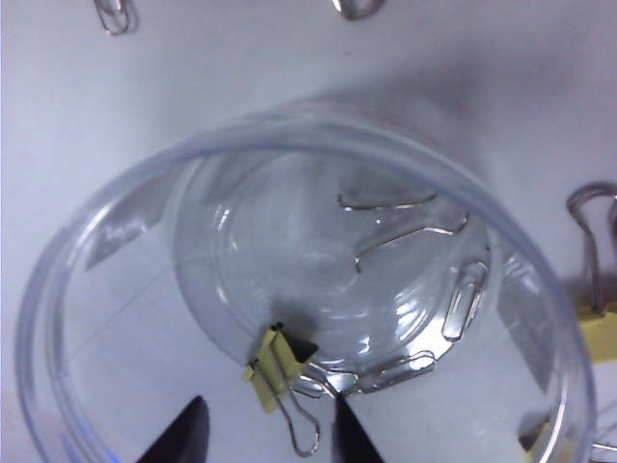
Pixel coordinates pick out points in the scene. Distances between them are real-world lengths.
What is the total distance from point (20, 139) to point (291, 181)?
0.278ft

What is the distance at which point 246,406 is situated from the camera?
160 millimetres

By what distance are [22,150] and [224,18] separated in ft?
0.250

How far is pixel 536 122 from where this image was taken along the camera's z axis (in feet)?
0.379

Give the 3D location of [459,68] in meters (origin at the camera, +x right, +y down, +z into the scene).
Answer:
(0.037, -0.042, 0.114)

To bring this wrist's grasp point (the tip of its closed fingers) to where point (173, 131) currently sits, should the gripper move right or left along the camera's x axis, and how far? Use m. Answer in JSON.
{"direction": "left", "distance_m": 0.032}

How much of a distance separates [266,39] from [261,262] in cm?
6.5

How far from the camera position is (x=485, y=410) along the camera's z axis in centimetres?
14.7

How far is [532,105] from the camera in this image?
114 mm

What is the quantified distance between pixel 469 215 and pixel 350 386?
0.070 m

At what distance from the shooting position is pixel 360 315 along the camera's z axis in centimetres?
14.1

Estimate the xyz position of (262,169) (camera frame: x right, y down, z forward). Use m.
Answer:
(-0.015, -0.018, 0.129)

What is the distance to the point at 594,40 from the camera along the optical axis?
0.108 m

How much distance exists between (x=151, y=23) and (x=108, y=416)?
141 mm

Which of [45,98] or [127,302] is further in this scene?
[127,302]

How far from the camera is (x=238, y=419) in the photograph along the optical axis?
0.162 metres

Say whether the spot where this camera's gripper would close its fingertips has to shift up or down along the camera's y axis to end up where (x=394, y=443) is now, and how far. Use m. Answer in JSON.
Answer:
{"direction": "down", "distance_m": 0.039}

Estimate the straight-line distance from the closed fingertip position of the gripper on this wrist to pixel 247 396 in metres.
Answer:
0.068

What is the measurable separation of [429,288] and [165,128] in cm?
9.2

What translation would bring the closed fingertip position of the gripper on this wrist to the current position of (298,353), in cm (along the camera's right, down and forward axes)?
(0.4, 0.2, 4.5)

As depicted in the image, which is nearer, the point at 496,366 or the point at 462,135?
the point at 462,135

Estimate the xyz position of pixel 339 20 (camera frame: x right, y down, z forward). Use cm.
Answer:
(0.7, -5.4, 11.3)

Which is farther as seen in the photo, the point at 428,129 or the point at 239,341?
the point at 239,341

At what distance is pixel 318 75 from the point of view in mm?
118

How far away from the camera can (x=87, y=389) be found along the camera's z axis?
0.166 metres
